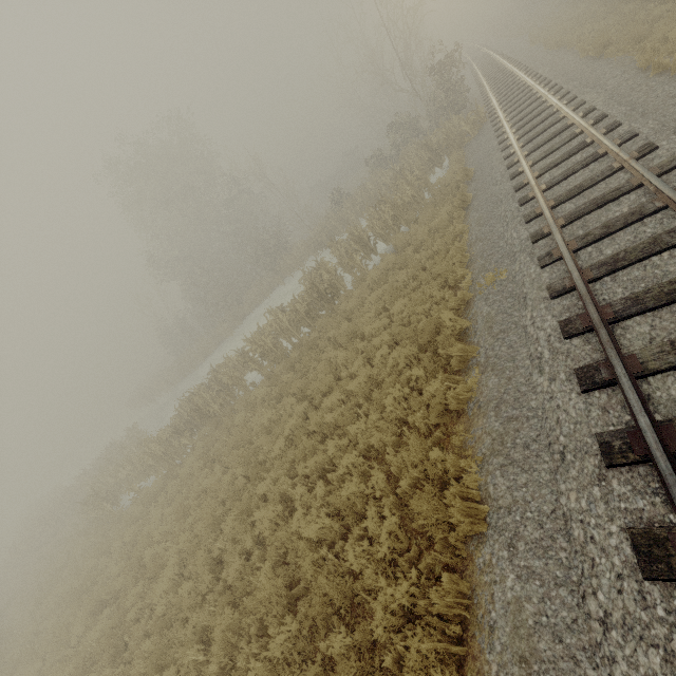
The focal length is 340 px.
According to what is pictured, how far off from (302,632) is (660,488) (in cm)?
521

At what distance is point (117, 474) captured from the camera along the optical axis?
20219 mm

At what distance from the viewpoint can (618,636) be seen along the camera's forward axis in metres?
2.84

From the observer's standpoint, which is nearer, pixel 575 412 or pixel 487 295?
pixel 575 412

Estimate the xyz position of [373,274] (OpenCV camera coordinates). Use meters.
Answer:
(1.42, -2.56, 13.56)

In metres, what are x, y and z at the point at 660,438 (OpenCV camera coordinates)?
(3.28, 1.03, 3.44)

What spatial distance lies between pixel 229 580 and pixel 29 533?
34424 mm

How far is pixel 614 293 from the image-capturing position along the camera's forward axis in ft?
16.6

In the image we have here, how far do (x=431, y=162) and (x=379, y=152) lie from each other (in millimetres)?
9355

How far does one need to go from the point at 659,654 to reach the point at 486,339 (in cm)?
472

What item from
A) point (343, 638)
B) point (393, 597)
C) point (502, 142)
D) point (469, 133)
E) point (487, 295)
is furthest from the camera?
point (469, 133)

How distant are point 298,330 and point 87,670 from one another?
1288 cm

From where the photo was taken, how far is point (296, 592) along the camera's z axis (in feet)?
20.2

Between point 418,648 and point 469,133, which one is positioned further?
point 469,133

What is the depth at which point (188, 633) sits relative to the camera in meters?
7.12

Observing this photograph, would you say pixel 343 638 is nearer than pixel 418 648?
No

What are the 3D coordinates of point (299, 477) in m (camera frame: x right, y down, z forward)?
(-0.96, 3.47, 8.38)

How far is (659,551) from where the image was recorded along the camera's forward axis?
2.94 metres

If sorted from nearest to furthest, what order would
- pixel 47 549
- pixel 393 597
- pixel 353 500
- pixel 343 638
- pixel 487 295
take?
pixel 393 597 < pixel 343 638 < pixel 353 500 < pixel 487 295 < pixel 47 549

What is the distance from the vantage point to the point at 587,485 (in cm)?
369

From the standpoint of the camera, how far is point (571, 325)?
5133 mm

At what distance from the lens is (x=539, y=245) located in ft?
23.4

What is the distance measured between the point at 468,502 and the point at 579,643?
5.22 ft
